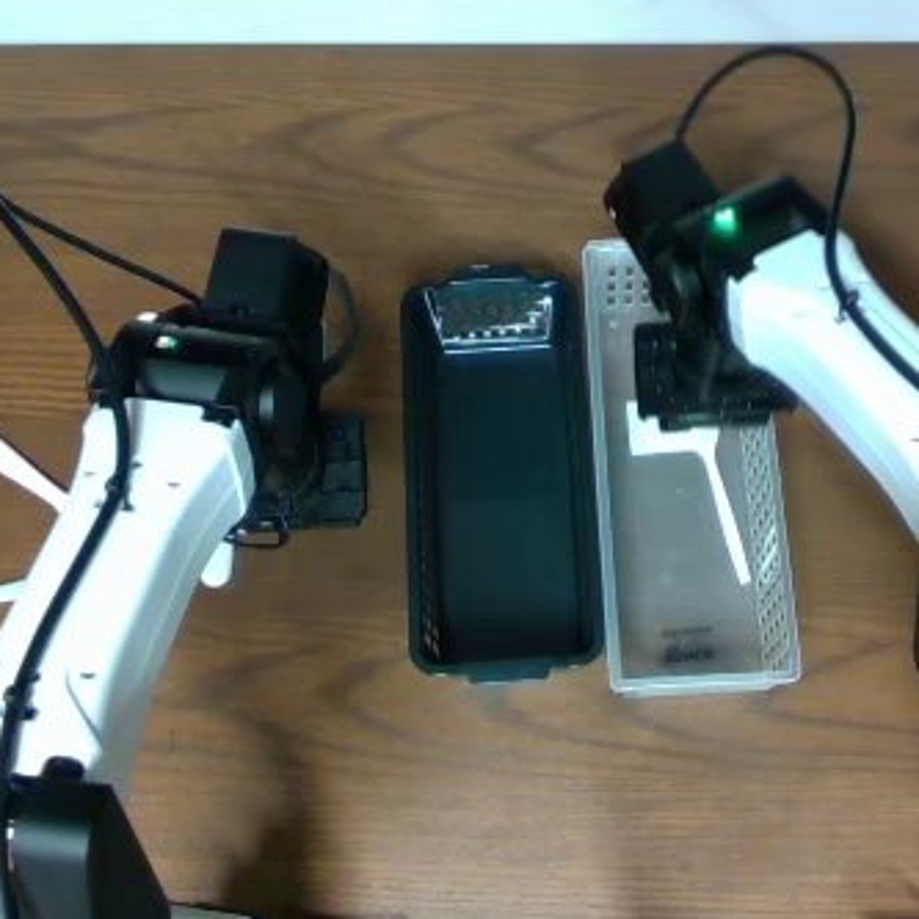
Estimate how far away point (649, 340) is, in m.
0.814
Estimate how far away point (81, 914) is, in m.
0.413
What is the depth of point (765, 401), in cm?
80.0
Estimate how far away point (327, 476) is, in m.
0.733
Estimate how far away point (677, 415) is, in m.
0.802
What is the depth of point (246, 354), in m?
0.557
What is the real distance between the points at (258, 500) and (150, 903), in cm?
26.7
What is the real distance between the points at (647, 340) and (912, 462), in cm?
30.9
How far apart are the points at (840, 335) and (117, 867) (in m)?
0.373
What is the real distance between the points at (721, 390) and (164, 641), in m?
0.389
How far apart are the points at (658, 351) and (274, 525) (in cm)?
26.6
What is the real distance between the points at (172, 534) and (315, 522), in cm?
23.2
